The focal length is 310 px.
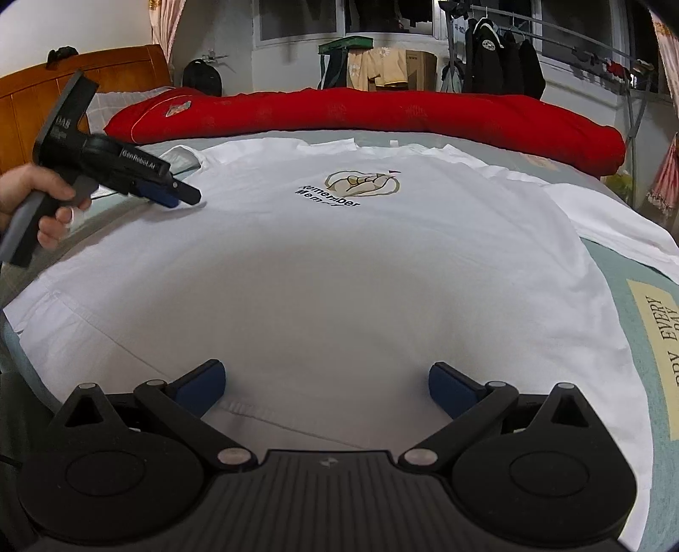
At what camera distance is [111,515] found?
33 millimetres

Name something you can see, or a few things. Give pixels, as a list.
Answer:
- bed (645,340)

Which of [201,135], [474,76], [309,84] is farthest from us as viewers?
[309,84]

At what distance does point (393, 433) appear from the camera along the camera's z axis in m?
0.115

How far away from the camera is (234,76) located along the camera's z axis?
2061mm

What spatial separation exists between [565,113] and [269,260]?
909 mm

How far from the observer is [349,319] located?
0.543ft

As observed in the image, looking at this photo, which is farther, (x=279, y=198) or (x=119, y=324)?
(x=279, y=198)

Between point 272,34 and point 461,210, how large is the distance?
110.10 inches

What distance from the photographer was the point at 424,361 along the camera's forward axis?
0.469 feet

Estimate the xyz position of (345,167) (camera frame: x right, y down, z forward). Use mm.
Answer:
(19, -155, 372)

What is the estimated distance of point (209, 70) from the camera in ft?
5.328

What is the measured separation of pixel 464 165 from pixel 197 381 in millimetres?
417

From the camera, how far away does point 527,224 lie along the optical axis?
0.251m

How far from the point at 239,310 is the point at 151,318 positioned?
0.057m

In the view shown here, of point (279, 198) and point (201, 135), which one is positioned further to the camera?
point (201, 135)

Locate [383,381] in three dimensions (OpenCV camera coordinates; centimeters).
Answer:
(2.4, 4.0, 13.5)

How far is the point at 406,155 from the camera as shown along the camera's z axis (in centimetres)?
41.7
